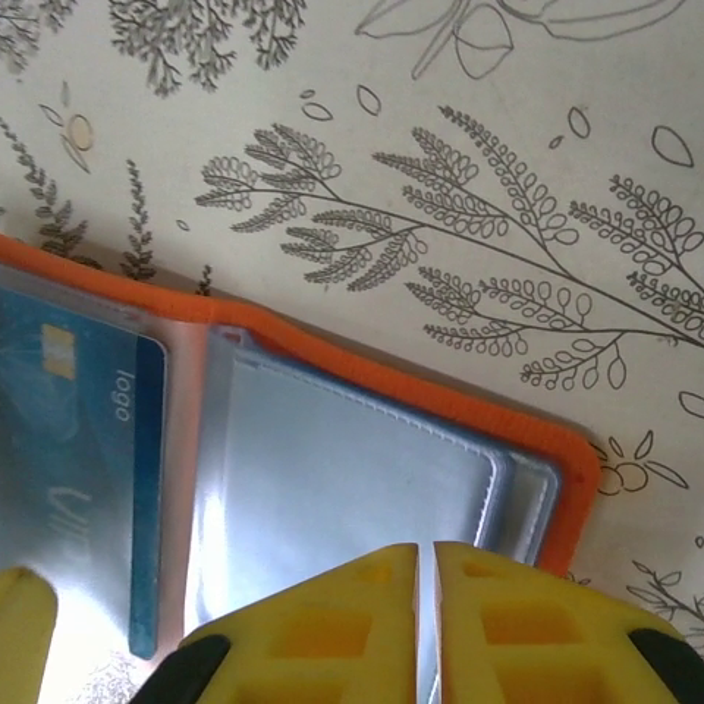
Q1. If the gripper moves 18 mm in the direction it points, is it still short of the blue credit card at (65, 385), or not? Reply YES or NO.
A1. YES.

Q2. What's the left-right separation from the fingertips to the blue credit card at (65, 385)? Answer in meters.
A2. 0.076 m left.

